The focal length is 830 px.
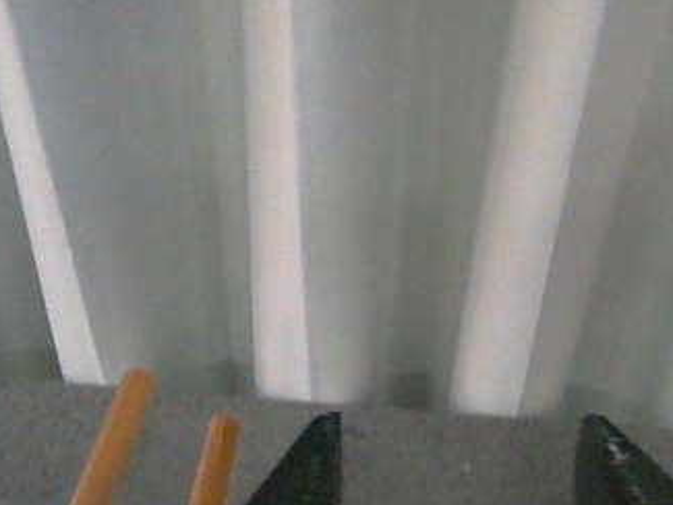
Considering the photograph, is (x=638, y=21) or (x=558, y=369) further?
(x=558, y=369)

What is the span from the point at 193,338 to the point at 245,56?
23.5cm

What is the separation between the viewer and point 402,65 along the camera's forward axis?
46.9 cm

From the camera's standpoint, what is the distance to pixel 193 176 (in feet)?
1.745

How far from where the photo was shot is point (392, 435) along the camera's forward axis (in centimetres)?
57.1

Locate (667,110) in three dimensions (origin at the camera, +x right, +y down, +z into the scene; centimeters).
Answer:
(19.3, -8.3, 47.4)

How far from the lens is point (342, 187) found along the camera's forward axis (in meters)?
0.499

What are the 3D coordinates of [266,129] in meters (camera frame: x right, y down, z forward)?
(-0.039, -0.069, 0.469)

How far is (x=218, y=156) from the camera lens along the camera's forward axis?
51.4cm

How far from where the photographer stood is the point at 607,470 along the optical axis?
0.084 metres

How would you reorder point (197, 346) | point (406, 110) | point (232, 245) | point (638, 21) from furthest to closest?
point (197, 346), point (232, 245), point (406, 110), point (638, 21)

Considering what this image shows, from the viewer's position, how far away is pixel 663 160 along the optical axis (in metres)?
0.494

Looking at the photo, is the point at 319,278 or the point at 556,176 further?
the point at 319,278

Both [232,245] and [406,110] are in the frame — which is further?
[232,245]

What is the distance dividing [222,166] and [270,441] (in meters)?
0.190

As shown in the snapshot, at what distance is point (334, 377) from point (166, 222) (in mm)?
157

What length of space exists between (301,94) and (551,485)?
29.9cm

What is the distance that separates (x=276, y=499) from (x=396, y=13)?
402 millimetres

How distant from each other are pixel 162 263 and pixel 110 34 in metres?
0.163

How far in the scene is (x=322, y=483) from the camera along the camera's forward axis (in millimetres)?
83

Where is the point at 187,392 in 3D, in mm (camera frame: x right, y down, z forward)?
(-113, 107, 635)

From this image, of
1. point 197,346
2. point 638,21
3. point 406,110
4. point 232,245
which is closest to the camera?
point 638,21

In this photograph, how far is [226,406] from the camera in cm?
59.7
